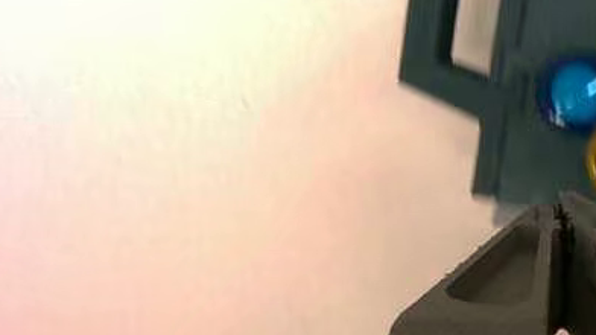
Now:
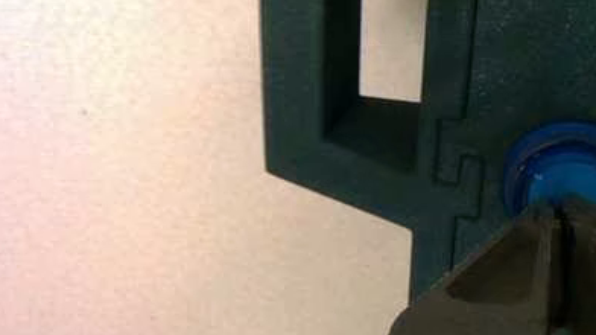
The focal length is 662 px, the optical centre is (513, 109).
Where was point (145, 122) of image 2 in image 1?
[288, 109]
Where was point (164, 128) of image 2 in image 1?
[300, 114]
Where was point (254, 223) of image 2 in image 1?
[351, 190]
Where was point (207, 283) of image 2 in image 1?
[307, 240]
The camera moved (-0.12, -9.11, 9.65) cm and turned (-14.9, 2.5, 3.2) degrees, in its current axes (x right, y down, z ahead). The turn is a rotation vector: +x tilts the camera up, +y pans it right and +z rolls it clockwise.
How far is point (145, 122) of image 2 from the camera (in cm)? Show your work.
Same point in image 1: (288, 109)
Lens distortion: small
Corrected for the turn = (288, 109) rotated by (14.9, -2.5, -3.2) degrees = (243, -54)
Shift in y = -54 - 122 = -176 px
Pixels from centre = -54 - 109 = -163 px
Depth = (focal length × move down - pixels from centre × move ahead) / shift = (662 × (-9.11) - (-163) × 9.65) / (-176) = (-6030.82 - (-1572.95)) / (-176) = -4457.87 / (-176) = 25.3 cm
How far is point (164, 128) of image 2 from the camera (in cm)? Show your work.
Same point in image 1: (300, 114)
Lens distortion: small
Corrected for the turn = (300, 114) rotated by (14.9, -2.5, -3.2) degrees = (256, -49)
Shift in y = -49 - 128 = -177 px
Pixels from centre = -49 - 109 = -158 px
Depth = (focal length × move down - pixels from centre × move ahead) / shift = (662 × (-9.11) - (-158) × 9.65) / (-177) = (-6030.82 - (-1524.7)) / (-177) = -4506.12 / (-177) = 25.5 cm
